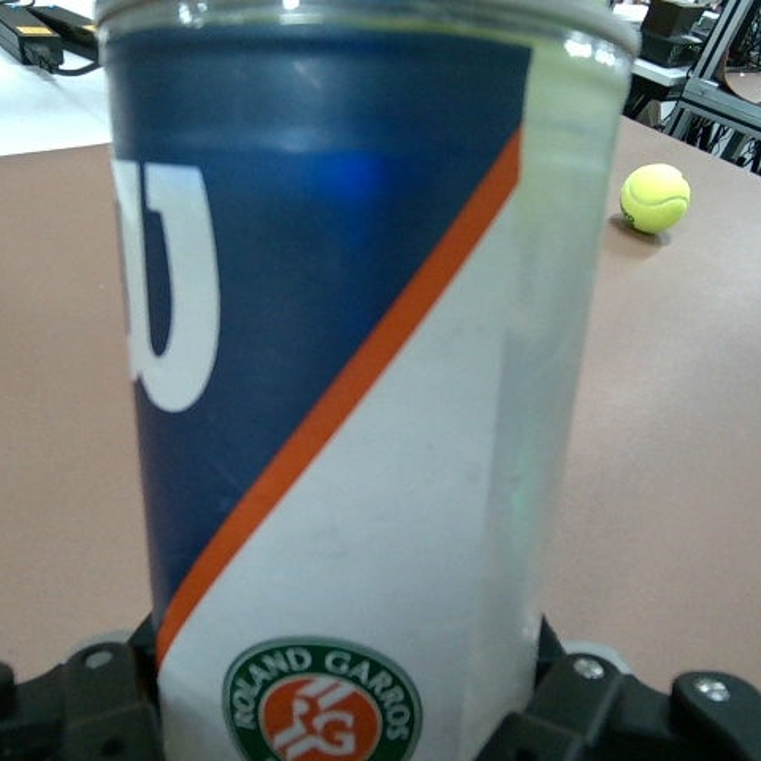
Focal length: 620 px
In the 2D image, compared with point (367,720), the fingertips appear higher.
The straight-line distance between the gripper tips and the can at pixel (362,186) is 13 centimeters.
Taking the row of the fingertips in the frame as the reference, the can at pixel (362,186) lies above it.
